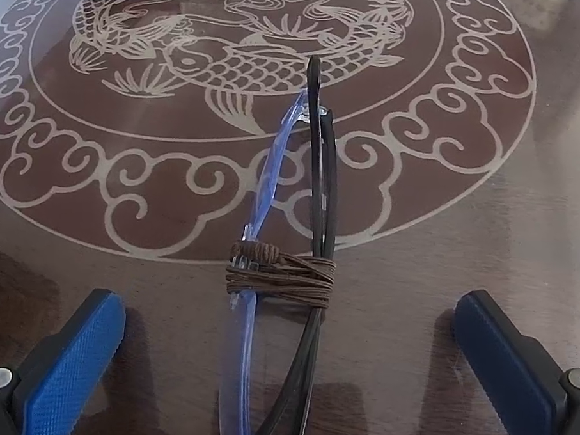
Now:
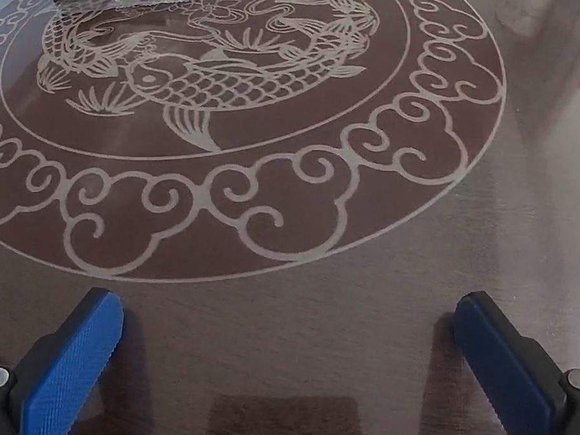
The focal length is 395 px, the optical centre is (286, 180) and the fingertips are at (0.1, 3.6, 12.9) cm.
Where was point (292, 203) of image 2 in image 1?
[337, 187]
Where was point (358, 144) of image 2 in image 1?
[399, 132]
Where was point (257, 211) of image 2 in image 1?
[303, 194]
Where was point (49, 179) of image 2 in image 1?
[87, 159]
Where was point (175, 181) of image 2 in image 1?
[220, 163]
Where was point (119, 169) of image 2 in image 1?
[161, 150]
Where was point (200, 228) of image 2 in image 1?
[247, 210]
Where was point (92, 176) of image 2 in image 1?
[133, 157]
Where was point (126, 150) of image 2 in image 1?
[168, 132]
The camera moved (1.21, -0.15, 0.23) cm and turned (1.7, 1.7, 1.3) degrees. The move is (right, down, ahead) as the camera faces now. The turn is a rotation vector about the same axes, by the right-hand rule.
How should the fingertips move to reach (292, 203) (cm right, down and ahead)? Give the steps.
Match in image 1: (337, 187)
Lens distortion: small
Without the rotation = (337, 187) rotated by (-1.7, -1.7, -1.3) degrees = (325, 198)
Disparity in x = 325 - 292 = 33 px
Pixels from centre = 325 - 286 = 39 px
Depth = (focal length * move right - pixels from centre * move ahead) / disparity = (395 * 1.21 - 39 * 0.23) / 33 = (477.95 - 8.97) / 33 = 468.98 / 33 = 14.2 cm
Right of the camera = (x - centre x) * depth / focal length = (292 - 286) * 14.2 / 395 = 0.2 cm
Down from the camera = (y - centre y) * depth / focal length = (203 - 180) * 14.2 / 395 = 0.8 cm
Offset = (right, down, depth) - fingertips = (0.2, 0.8, 14.2) - (0.1, 3.6, 12.9) = (0.1, -2.8, 1.3) cm
Between the fingers? no
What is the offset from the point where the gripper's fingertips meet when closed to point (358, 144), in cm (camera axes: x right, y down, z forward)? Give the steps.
Match in image 1: (399, 132)
Lens distortion: too large to triangulate
Depth by eye: about 15.3 cm
Right of the camera = (x - centre x) * depth / focal length = (358 - 286) * 15.3 / 395 = 2.8 cm
Down from the camera = (y - centre y) * depth / focal length = (144 - 180) * 15.3 / 395 = -1.4 cm
Offset = (right, down, depth) - fingertips = (2.8, -1.4, 15.3) - (0.1, 3.6, 12.9) = (2.7, -5.0, 2.4) cm
Between the fingers? no
